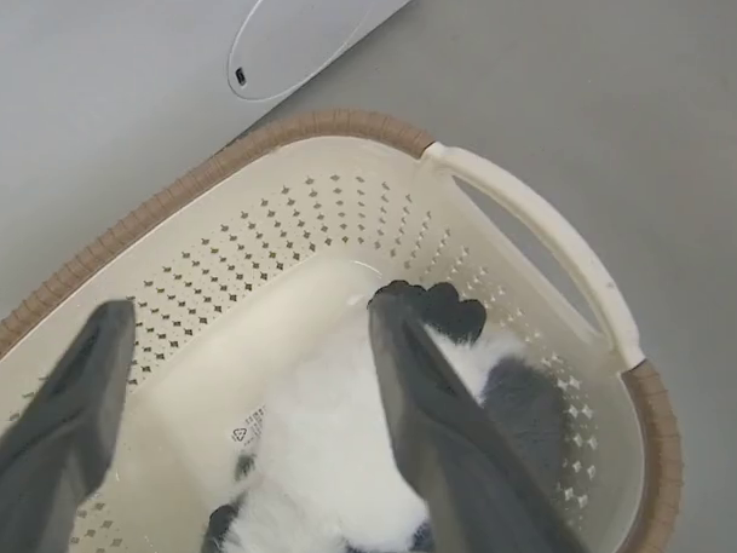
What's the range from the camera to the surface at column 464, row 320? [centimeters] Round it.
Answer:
28 cm from the camera.
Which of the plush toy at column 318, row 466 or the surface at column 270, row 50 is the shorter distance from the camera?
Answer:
That would be the plush toy at column 318, row 466.
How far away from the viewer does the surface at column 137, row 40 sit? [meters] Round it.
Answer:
That's 0.26 m.
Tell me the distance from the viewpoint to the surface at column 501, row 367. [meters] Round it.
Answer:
The surface at column 501, row 367 sits about 0.28 m away.
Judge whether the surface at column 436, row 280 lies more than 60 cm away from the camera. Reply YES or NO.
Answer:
NO.
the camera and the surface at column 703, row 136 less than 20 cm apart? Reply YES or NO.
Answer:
NO.
